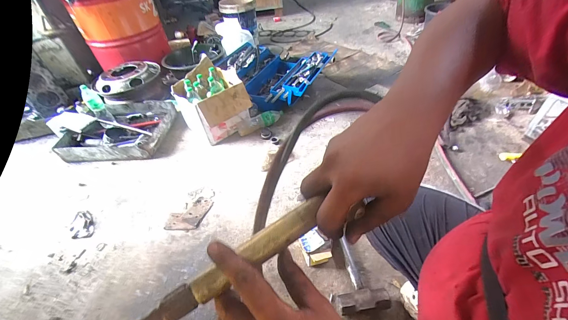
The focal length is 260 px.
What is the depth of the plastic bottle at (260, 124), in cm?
140.7
